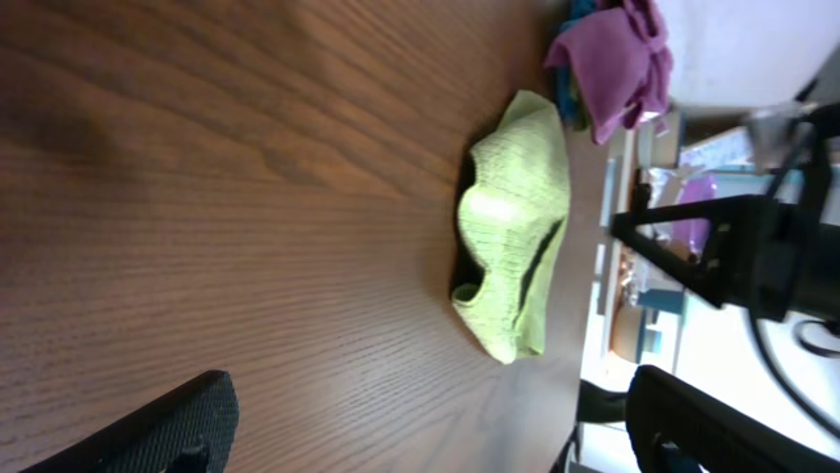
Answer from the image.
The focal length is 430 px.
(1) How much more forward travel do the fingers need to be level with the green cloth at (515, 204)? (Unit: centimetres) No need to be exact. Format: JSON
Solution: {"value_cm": 28}
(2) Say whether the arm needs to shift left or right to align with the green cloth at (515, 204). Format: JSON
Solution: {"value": "right"}
